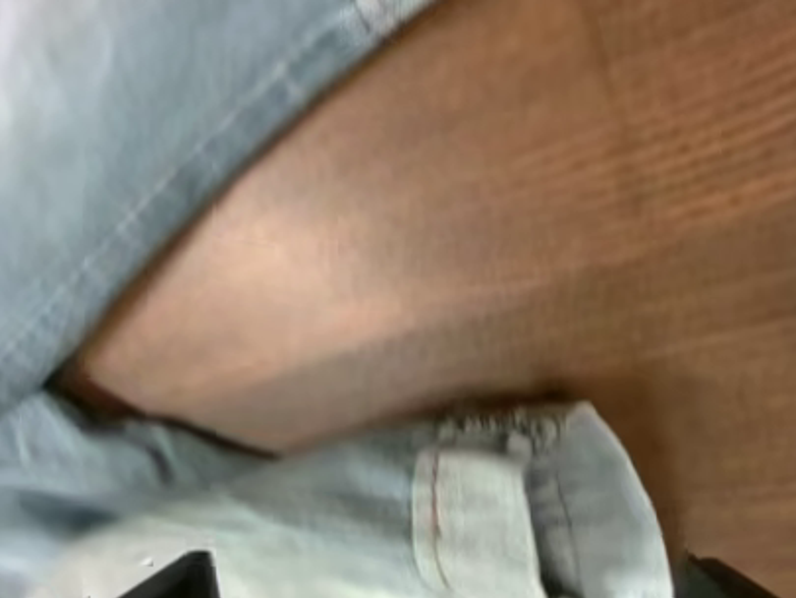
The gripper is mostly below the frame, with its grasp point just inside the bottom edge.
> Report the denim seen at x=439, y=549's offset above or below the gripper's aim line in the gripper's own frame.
It's 0.053 m down.
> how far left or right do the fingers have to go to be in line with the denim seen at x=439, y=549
Something like 0.007 m left.
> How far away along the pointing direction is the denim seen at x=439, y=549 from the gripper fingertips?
0.067 m.
